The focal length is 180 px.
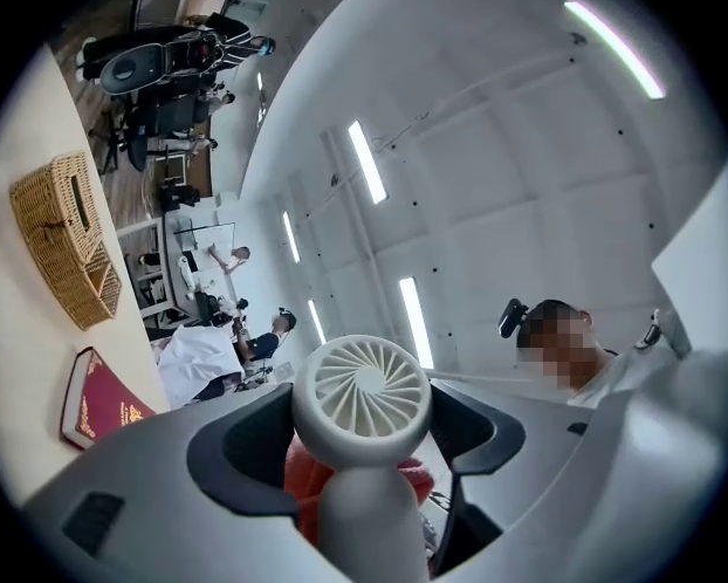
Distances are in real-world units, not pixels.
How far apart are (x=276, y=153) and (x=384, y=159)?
244.2 centimetres

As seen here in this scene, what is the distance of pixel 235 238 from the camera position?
4.069m

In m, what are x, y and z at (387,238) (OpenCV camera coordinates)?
(0.430, -0.954, 3.087)

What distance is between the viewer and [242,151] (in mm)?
3692

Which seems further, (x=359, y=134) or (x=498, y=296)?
(x=498, y=296)

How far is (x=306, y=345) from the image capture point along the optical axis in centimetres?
498.1

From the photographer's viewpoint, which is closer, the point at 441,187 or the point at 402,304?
the point at 441,187

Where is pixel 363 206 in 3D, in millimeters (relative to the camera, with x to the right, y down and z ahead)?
(-6, -1644, 3242)

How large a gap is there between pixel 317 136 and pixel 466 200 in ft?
10.726

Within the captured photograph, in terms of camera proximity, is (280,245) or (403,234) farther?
(280,245)

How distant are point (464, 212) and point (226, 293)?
204.65 inches

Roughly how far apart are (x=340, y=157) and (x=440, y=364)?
438.3 cm

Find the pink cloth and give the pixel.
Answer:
(301,492)

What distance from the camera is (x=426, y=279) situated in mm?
2811

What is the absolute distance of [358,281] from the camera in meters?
3.715

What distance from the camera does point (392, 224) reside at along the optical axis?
9.677ft

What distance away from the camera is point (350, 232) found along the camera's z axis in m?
3.460

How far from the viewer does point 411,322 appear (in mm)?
2209
